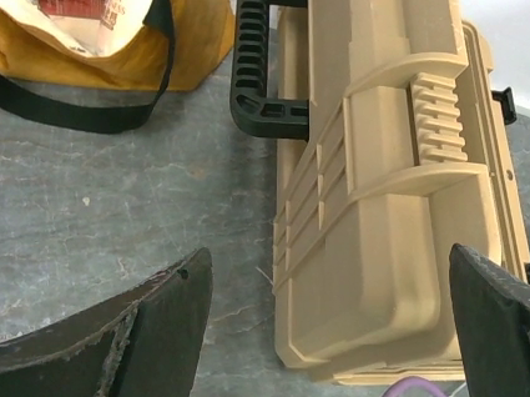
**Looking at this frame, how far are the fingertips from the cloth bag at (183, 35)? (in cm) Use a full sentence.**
Measured at the fingertips, my distance to the cloth bag is 40.6 centimetres.

